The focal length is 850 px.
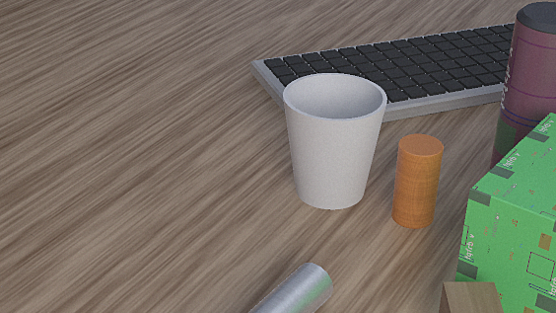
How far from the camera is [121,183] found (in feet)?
2.121

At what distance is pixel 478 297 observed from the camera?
0.491 m

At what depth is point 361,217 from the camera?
0.612 m

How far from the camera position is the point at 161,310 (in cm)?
52.5

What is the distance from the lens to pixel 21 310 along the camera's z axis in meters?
0.524

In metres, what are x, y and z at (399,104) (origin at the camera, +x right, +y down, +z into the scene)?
(0.105, -0.045, 0.733)

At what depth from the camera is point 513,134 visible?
625 millimetres

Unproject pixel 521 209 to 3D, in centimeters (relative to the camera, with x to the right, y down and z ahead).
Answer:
(14.0, 3.0, 48.3)

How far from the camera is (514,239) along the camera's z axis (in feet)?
1.622

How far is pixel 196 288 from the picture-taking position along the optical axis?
1.781 feet
